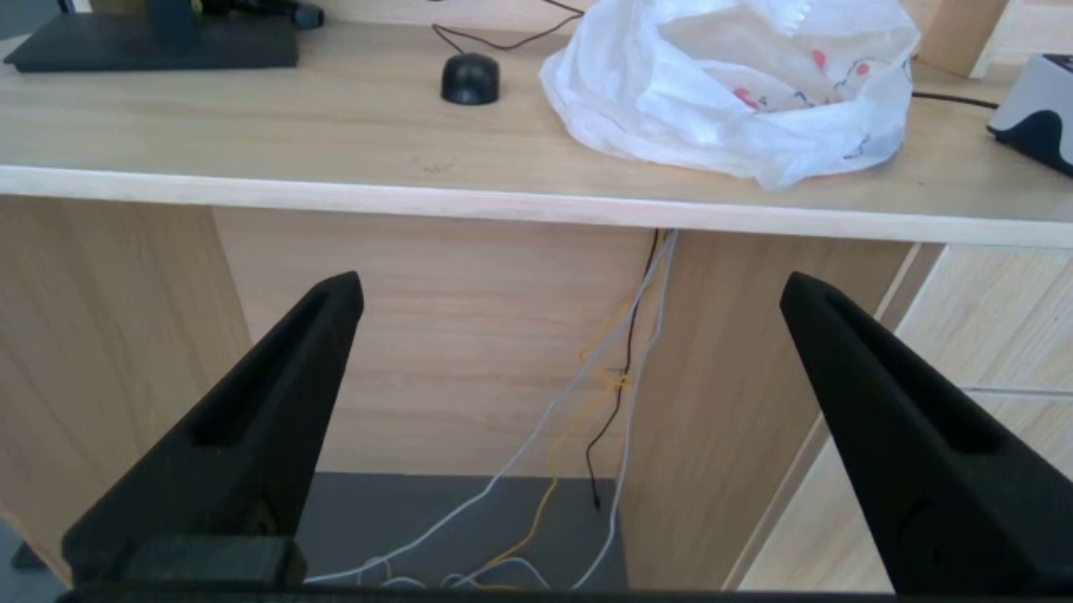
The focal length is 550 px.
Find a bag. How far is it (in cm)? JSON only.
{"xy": [698, 114], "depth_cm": 31.0}
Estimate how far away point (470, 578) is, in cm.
106.3
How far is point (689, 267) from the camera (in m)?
0.763
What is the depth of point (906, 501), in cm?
8.7
